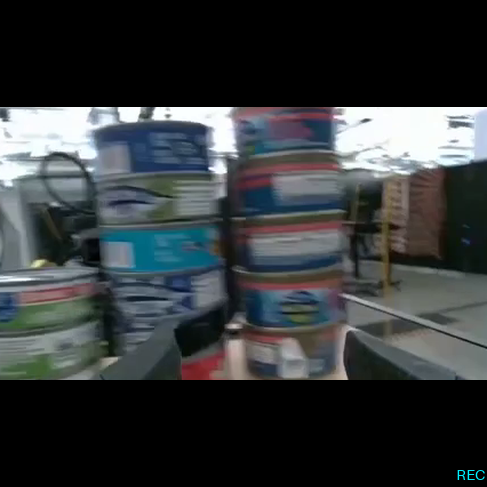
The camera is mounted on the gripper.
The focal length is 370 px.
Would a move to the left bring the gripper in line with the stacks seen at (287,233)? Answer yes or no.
No
